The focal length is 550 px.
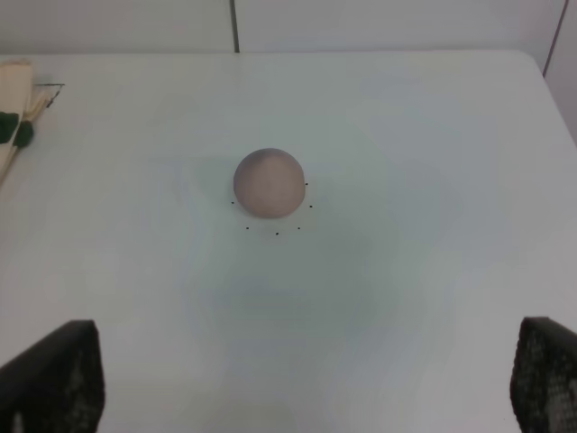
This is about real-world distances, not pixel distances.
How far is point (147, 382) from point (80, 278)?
0.114 m

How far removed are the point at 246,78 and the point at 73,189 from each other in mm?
244

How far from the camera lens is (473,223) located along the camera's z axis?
0.496 metres

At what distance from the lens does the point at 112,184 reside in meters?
0.526

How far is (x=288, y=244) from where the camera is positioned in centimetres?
47.7

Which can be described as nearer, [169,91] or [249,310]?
[249,310]

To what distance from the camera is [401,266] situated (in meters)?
0.462

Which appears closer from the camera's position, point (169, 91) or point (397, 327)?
point (397, 327)

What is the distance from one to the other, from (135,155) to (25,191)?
106 millimetres

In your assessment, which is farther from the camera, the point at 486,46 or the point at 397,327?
the point at 486,46

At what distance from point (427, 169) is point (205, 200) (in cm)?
22.0

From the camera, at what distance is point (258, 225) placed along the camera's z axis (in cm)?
49.1

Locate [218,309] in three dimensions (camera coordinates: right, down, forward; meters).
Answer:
(-0.056, 0.073, 0.431)

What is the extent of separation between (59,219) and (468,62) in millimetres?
498

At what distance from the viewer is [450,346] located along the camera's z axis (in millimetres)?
410

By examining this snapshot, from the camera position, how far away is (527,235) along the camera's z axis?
487 millimetres

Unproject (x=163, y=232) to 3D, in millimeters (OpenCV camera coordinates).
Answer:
(-112, 13, 486)

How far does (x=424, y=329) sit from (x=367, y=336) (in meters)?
0.044

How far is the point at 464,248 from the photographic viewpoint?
1.560ft

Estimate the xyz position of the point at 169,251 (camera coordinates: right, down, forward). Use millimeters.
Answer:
(-103, 29, 471)

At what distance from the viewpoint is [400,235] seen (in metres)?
0.485
